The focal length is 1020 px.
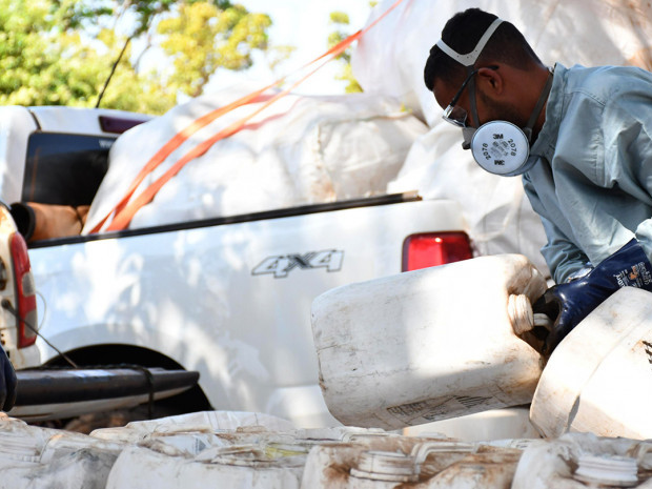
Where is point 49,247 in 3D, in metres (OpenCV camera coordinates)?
(-1.27, 0.01, 4.72)

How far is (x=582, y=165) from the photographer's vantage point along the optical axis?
2491 mm

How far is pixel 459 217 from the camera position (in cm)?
396

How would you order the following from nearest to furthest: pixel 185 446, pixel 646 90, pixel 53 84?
pixel 185 446
pixel 646 90
pixel 53 84

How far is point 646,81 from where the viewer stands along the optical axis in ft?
8.11

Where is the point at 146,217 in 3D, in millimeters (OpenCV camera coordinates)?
(-832, -127, 4767)

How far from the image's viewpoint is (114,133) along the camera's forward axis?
5876mm

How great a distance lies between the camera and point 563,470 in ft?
4.55

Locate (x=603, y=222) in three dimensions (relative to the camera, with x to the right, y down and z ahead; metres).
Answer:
(0.70, -0.06, 2.56)

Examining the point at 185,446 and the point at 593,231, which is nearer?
the point at 185,446

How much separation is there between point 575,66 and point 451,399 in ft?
3.07

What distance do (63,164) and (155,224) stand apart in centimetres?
93

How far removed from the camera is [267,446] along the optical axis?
184 centimetres

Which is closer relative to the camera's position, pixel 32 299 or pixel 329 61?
pixel 32 299

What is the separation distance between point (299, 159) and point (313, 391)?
3.66 feet

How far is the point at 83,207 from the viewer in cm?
545

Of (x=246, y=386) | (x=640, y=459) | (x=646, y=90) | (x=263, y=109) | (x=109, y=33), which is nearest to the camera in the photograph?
(x=640, y=459)

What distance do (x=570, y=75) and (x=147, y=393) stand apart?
2.28 metres

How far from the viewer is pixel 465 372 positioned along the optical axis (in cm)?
231

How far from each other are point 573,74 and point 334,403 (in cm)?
103

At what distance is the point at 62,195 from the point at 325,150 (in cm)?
156

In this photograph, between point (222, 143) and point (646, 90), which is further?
point (222, 143)

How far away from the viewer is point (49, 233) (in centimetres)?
507
